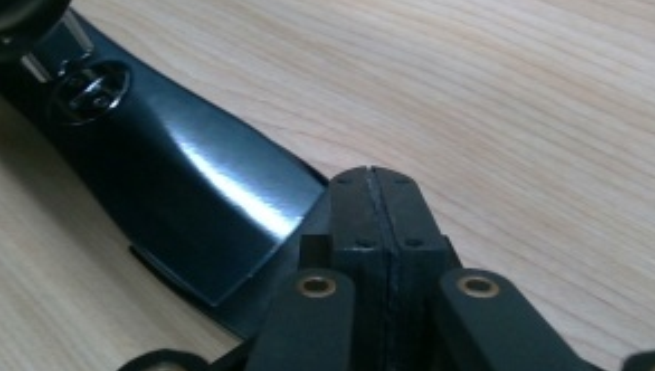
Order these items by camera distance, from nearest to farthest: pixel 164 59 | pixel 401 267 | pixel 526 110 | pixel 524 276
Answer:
1. pixel 401 267
2. pixel 524 276
3. pixel 526 110
4. pixel 164 59

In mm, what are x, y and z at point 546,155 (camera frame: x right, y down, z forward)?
(66, -9, 146)

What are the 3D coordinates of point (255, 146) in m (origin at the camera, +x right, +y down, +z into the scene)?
(-0.020, -0.011, 0.140)

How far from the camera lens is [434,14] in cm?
17.9

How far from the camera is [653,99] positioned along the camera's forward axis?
0.499 ft

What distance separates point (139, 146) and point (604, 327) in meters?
0.135

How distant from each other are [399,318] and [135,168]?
0.328 ft

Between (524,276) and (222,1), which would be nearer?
(524,276)

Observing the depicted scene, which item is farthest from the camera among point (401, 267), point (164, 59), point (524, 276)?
point (164, 59)

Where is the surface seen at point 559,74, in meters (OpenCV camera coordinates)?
(0.077, -0.037, 0.160)

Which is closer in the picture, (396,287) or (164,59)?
(396,287)

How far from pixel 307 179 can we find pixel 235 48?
0.075 metres

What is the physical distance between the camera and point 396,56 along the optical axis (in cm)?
17.0

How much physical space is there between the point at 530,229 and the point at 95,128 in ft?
0.432

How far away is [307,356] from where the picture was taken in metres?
0.047

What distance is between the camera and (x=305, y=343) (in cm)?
4.9

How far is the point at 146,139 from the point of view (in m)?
0.144

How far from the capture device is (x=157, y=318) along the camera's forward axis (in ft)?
0.439

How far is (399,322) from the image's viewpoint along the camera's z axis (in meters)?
0.068

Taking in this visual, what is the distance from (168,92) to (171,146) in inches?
0.83

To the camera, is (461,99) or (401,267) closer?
(401,267)

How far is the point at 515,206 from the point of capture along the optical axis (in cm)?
13.9

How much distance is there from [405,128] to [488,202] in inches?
1.38
